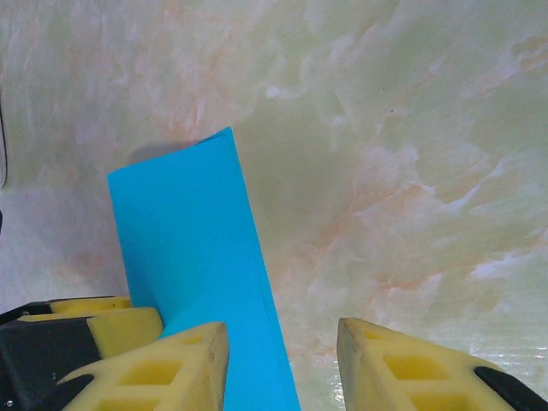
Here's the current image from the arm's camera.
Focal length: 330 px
closer: pixel x=25, y=292 or pixel x=246, y=335 ... pixel x=246, y=335
further back: pixel x=206, y=114 or pixel x=295, y=137 ... pixel x=206, y=114
further back: pixel x=160, y=336 or pixel x=56, y=55 ... pixel x=56, y=55
